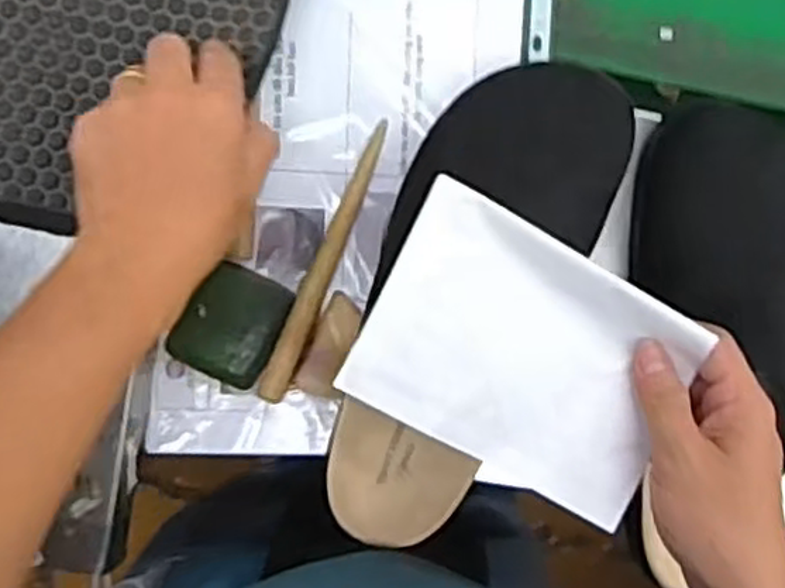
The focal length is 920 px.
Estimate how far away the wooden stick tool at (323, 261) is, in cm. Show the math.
Edge pixels: (387, 125), (267, 401)
Real size across the line of sight ≈ 17.9 cm
Size in pixels = √((387 − 267)² + (401 − 125)²) = 301 px
Depth = focal length × real size / size in pixels = 920 × 17.9 / 301 = 54.7 cm
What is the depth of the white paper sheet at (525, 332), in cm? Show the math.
Edge pixels: (367, 315), (647, 468)
Real size across the line of sight ≈ 14.9 cm
Size in pixels = √((647 − 367)² + (468 − 315)²) = 319 px
Depth = focal length × real size / size in pixels = 920 × 14.9 / 319 = 43.0 cm
